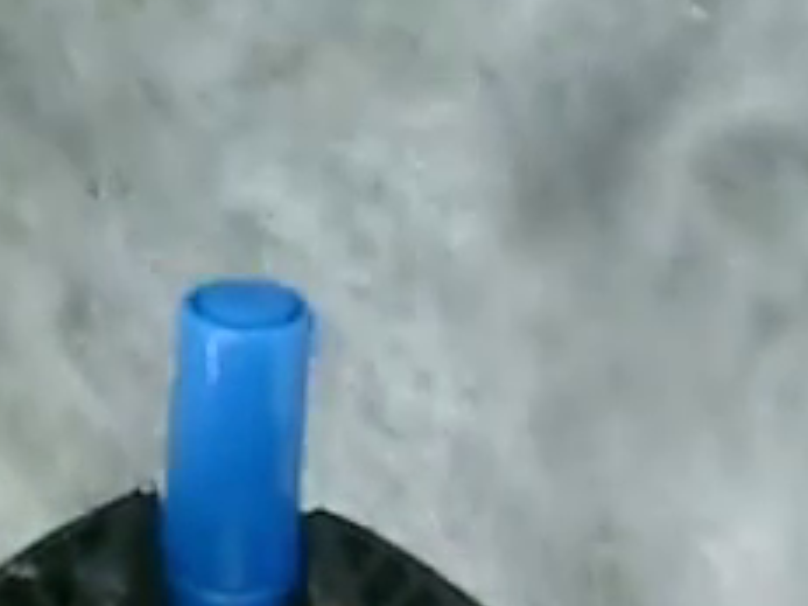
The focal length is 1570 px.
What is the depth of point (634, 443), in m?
0.176
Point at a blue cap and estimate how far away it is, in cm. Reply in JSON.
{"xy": [232, 446], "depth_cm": 12.4}
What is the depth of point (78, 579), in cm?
12.2
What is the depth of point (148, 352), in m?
0.173
